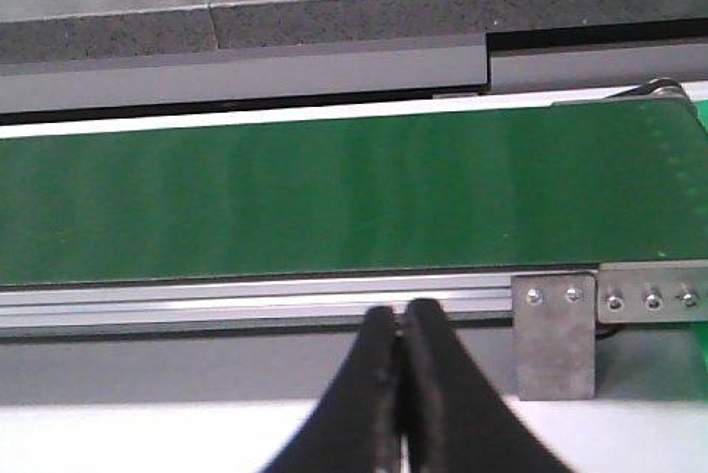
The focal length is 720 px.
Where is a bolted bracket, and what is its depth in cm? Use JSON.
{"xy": [552, 305], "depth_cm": 29.8}
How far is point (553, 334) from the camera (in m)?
0.305
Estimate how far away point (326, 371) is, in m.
0.355
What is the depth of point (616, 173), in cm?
35.3
